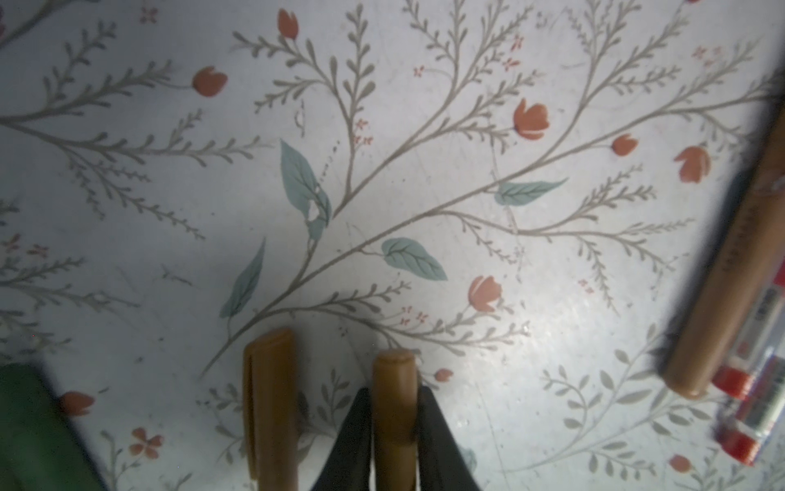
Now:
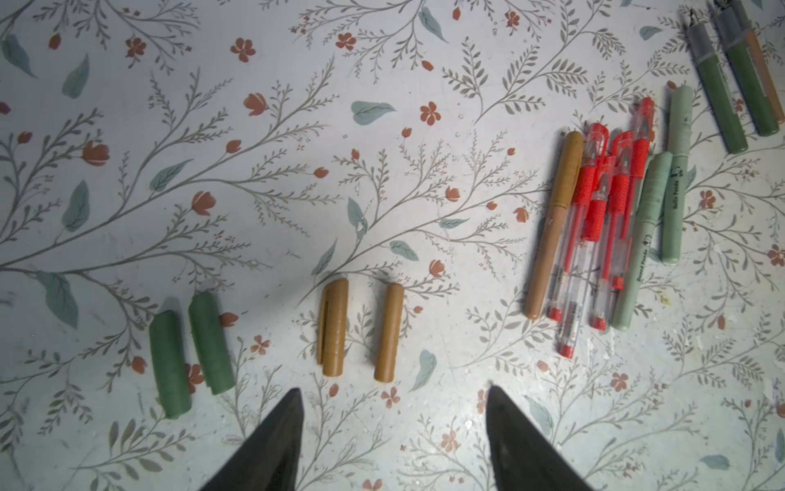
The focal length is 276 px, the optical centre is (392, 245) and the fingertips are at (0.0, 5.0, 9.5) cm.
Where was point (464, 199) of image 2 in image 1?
[558, 134]
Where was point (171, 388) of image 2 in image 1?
out of view
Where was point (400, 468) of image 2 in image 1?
out of view
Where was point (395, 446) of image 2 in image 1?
out of view
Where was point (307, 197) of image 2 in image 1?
[185, 147]
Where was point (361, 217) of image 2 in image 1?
[314, 188]
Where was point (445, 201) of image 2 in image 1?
[510, 138]
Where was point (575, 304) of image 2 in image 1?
[781, 363]
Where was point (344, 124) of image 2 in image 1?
out of view
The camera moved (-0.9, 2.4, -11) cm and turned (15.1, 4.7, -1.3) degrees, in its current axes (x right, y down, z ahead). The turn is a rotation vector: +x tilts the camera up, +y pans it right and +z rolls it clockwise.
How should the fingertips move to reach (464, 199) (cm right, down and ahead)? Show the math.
In image 1: (558, 134)
Lens distortion: small
Without the rotation = (558, 134) rotated by (-15.1, -4.7, 1.3) degrees = (521, 218)
Shift in x = 521 - 464 = 57 px
Pixels from centre = 521 - 392 = 129 px
Depth = (focal length · move right - pixels from centre · move ahead) / shift = (276 · (-0.9) - 129 · (-11)) / 57 = (-248.4 - (-1419)) / 57 = 1170.6 / 57 = 20.5 cm
Right of the camera ≈ 5.4 cm
Down from the camera ≈ -3.2 cm
From the fingertips = (right, down, depth) - fingertips = (5.4, -3.2, 20.5) - (0.0, 5.0, 9.5) = (5.4, -8.2, 11.0) cm
Would closing now pinch that exact spot? no
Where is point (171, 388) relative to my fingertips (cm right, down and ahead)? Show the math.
In image 1: out of view, so can't triangulate
Estimated depth ≈ 16.1 cm
Right of the camera ≈ -13.0 cm
Down from the camera ≈ 7.8 cm
From the fingertips = (right, down, depth) - fingertips = (-13.0, 7.8, 16.1) - (0.0, 5.0, 9.5) = (-13.0, 2.8, 6.6) cm
Would closing now pinch that exact spot? no
